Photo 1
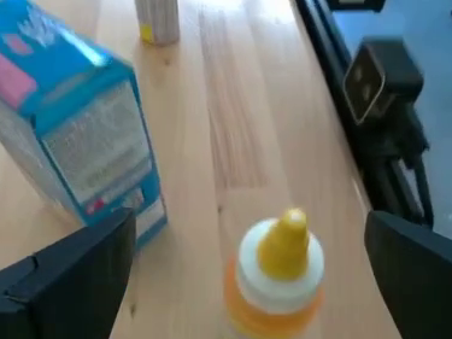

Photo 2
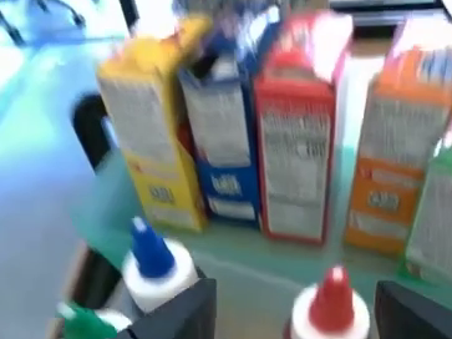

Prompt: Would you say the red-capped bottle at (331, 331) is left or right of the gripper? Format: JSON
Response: {"answer": "right"}

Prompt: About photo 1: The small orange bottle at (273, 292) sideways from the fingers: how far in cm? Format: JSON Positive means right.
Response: {"right_cm": 0.8}

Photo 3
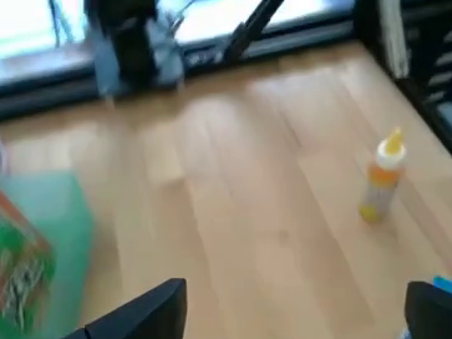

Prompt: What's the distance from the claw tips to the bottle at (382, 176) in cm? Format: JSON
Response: {"answer_cm": 32.1}

